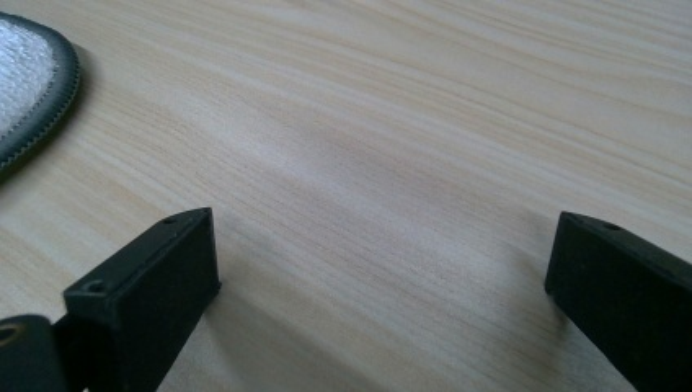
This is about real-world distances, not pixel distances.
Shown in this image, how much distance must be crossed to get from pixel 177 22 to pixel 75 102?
5.2 cm

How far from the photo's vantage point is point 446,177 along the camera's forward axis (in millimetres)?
113

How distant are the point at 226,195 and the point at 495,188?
84 millimetres

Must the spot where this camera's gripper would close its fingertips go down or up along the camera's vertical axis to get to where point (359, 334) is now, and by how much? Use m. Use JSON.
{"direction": "down", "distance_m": 0.029}

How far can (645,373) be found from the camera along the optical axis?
60 millimetres

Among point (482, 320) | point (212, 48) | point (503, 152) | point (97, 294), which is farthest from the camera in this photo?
point (212, 48)

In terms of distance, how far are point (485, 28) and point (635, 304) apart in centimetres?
12.2

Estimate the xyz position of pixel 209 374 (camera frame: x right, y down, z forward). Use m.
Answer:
(-0.033, 0.044, 0.087)

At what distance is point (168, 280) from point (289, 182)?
53 millimetres

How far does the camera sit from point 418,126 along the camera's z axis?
0.122 meters

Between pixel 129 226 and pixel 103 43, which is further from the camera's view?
pixel 103 43

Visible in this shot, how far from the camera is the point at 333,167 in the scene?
11.5 cm

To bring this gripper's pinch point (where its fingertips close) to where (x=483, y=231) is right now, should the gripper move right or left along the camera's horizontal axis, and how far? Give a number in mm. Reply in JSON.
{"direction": "right", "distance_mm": 32}

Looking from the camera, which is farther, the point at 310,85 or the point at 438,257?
the point at 310,85

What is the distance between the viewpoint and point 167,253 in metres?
0.064

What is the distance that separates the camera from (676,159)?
116 mm

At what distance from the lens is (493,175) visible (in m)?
0.113

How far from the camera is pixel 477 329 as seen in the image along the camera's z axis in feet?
0.301

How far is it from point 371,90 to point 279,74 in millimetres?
35

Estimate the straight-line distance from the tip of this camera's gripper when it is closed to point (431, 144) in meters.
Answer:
0.032

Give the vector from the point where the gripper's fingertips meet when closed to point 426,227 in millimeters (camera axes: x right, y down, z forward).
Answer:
(15, 3, -7)

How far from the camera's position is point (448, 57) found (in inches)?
5.44

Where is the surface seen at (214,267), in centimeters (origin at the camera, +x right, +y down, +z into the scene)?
(-3.1, 1.7, 8.5)

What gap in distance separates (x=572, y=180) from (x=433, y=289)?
5.9 centimetres

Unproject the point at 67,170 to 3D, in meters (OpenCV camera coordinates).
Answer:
(-0.090, -0.008, 0.114)

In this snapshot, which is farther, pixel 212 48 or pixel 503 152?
pixel 212 48

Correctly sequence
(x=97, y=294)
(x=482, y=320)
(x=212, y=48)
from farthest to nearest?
(x=212, y=48), (x=482, y=320), (x=97, y=294)
